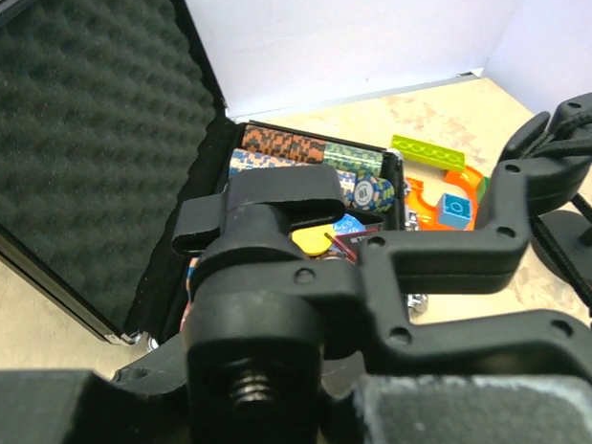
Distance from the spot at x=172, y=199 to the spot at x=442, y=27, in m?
Approximately 0.512 m.
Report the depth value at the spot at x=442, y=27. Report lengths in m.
Approximately 0.640 m.
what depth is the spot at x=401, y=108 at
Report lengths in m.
Approximately 0.628 m.
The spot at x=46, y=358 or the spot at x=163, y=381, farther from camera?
The spot at x=46, y=358.
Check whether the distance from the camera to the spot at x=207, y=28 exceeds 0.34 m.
Yes.
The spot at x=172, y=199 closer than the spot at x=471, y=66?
Yes.
